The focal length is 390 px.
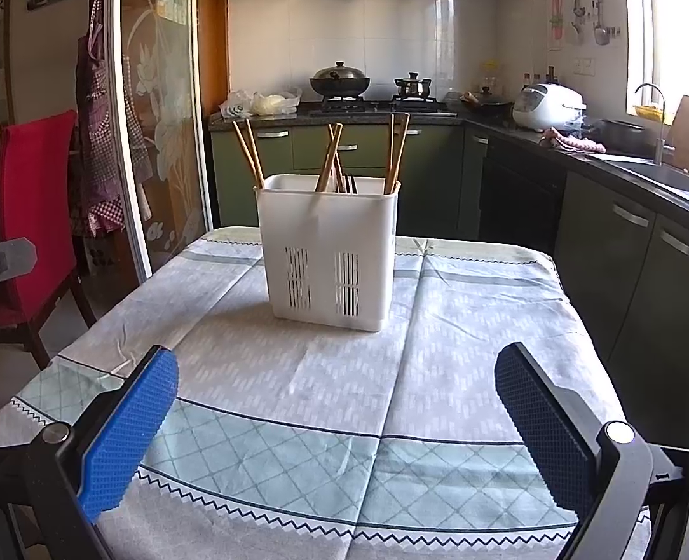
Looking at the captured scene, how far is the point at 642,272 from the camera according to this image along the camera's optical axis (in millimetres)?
753

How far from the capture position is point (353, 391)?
35.7 centimetres

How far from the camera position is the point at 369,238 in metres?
0.377

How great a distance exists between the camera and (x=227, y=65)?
2041 mm

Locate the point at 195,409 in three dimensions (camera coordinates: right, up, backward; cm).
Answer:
(-13.5, -12.1, -33.0)

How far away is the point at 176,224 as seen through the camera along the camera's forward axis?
1.391 m

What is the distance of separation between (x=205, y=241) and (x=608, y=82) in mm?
1778

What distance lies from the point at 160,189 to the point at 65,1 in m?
2.048

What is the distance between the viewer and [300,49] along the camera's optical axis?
2038 millimetres

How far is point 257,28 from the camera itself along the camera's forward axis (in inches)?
76.92

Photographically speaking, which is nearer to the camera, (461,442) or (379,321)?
(461,442)

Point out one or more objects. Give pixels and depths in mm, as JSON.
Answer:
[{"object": "red chair", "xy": [37, 218], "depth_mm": 913}, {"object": "table", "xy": [463, 333], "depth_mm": 427}, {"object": "caddy", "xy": [328, 256], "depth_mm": 398}]

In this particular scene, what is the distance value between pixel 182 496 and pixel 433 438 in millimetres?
205

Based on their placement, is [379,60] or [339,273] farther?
[379,60]

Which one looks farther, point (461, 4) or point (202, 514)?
point (461, 4)

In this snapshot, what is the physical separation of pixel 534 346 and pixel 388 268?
0.190m

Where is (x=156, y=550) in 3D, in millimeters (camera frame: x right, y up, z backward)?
(-127, -193, -201)

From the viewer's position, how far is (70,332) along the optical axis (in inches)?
59.71
